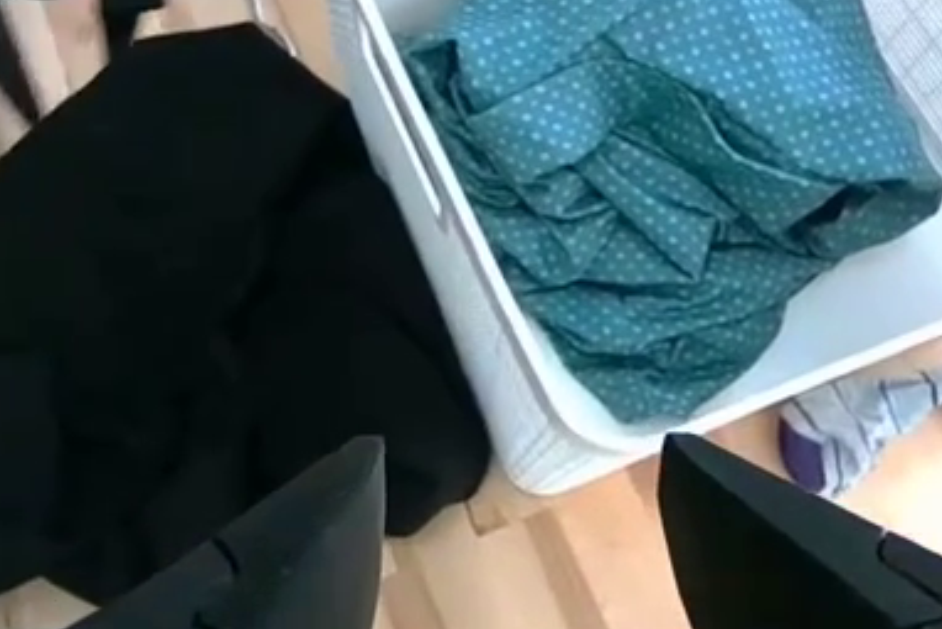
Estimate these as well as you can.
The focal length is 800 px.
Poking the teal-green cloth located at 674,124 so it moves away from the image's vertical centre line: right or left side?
Left
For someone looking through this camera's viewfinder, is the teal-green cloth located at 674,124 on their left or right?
Right
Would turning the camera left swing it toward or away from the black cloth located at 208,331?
Toward
